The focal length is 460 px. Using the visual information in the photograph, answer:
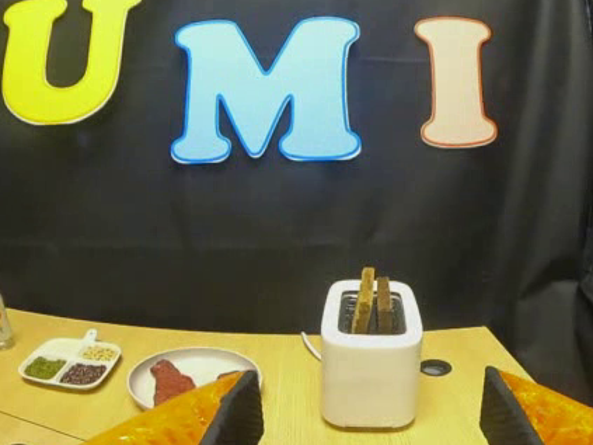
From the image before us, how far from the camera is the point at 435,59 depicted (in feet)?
2.639

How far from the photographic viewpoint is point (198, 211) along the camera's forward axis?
84.5 cm

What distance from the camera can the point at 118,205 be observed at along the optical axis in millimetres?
842

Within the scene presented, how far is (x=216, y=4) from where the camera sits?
785mm

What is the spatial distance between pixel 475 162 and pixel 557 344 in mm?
505

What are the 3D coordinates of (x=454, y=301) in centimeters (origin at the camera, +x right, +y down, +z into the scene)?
(32.8, 19.3, 88.9)

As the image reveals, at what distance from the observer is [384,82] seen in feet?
2.665

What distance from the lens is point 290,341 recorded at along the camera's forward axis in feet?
2.573

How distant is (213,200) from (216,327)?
0.969 feet

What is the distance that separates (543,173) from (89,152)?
0.946 metres

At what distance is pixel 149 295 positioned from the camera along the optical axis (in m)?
0.877

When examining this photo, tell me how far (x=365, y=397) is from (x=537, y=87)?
2.549ft

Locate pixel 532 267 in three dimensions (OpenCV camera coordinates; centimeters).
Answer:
(50.1, 11.9, 86.2)

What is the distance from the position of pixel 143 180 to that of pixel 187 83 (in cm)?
22.5

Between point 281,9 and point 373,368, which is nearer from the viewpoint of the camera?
point 373,368

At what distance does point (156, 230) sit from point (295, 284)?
0.297m

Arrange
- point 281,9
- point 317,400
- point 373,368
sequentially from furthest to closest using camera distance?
point 281,9 > point 317,400 > point 373,368

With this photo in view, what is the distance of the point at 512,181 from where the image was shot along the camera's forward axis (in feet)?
2.788

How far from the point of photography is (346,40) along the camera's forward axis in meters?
0.791

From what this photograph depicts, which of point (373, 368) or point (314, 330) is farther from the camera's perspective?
point (314, 330)

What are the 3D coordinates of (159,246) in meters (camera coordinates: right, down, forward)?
(-0.274, 0.056, 0.857)

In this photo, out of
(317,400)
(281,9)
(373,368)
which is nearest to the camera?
(373,368)

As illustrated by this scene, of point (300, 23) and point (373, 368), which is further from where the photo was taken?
point (300, 23)
